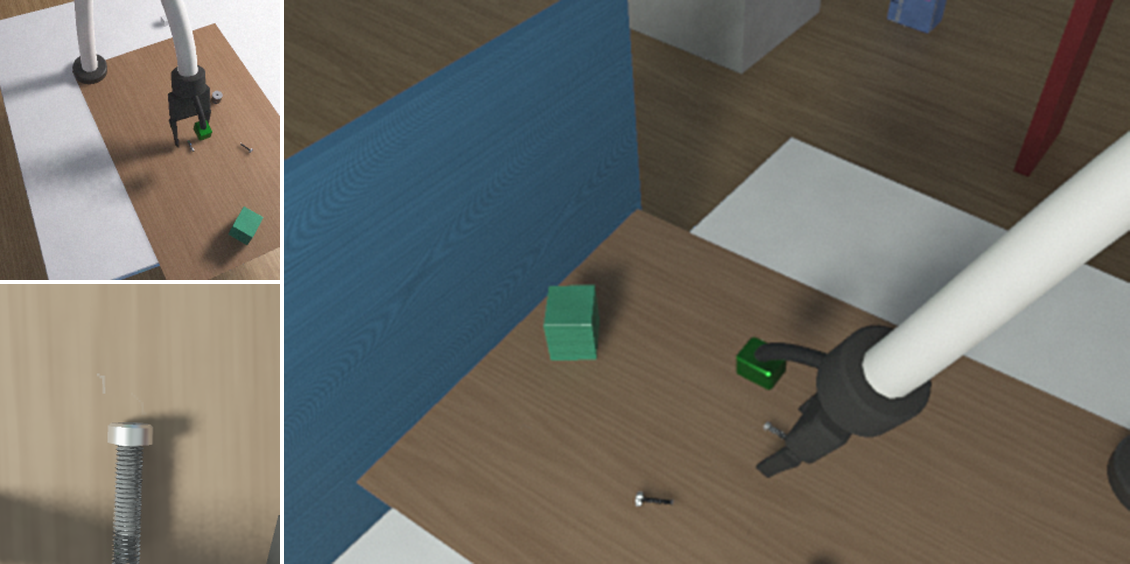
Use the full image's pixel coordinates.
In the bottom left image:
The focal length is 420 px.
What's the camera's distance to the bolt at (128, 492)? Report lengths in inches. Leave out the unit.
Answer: 3.3
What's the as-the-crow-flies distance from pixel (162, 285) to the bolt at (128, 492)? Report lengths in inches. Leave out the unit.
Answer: 1.7
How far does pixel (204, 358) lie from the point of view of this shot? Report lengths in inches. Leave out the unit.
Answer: 3.6
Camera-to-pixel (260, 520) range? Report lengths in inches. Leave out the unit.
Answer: 3.8
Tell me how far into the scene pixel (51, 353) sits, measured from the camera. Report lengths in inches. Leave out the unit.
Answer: 3.5
